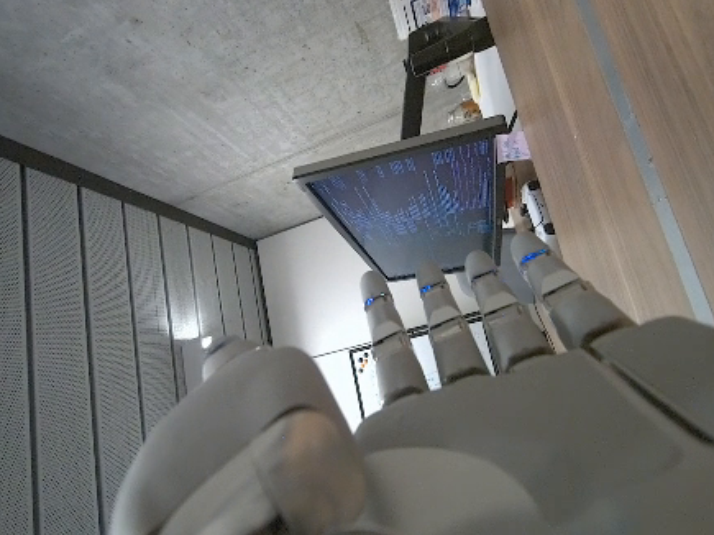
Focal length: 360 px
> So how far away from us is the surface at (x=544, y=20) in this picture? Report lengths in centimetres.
roughly 35.0 centimetres
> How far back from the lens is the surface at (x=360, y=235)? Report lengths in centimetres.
roughly 86.8 centimetres
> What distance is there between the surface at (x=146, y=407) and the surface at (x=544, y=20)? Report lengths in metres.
roughly 1.764 metres
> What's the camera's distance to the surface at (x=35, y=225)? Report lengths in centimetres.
roughly 138.0 centimetres
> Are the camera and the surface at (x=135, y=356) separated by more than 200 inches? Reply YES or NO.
NO
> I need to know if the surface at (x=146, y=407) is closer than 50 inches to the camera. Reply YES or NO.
NO
